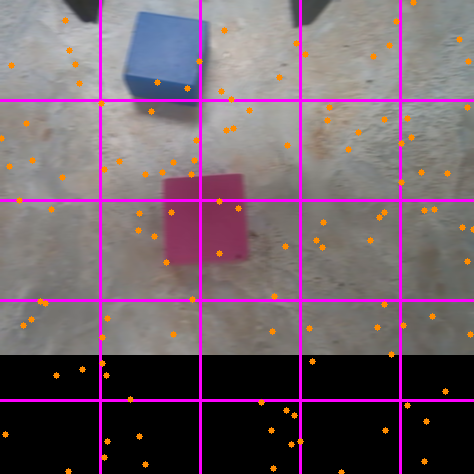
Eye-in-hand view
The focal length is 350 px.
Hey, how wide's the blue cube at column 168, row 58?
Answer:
The real-world width of the blue cube at column 168, row 58 is close to 1.2 in.
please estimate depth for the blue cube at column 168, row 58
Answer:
In camera coordinates, the blue cube at column 168, row 58 has a depth of 5.4 in.
